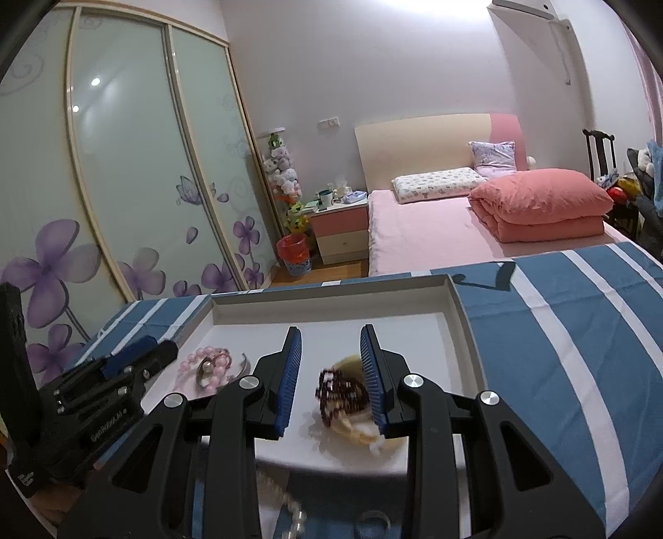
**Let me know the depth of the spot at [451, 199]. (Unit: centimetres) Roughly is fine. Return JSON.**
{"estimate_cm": 147}

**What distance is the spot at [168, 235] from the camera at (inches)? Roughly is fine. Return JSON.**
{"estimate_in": 43}

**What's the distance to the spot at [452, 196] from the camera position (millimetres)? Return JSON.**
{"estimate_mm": 1491}

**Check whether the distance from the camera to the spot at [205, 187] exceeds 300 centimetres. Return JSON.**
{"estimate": false}

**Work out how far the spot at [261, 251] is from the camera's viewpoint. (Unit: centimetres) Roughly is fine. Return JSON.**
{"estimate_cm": 199}

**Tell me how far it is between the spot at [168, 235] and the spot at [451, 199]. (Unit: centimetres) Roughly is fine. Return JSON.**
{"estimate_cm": 166}

